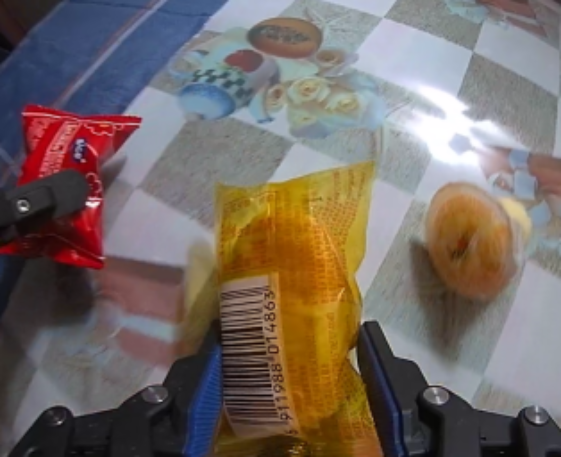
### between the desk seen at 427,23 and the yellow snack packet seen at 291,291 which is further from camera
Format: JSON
{"result": "desk"}

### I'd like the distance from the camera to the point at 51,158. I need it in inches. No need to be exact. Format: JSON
{"result_in": 5}

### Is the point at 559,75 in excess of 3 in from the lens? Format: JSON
{"result": true}

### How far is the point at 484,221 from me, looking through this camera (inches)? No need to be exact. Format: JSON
{"result_in": 4}

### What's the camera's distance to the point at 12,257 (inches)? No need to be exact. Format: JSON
{"result_in": 7}

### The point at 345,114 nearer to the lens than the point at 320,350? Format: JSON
{"result": false}

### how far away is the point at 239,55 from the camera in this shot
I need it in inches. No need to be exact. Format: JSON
{"result_in": 8}

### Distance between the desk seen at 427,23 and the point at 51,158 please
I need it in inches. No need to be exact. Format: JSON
{"result_in": 9}

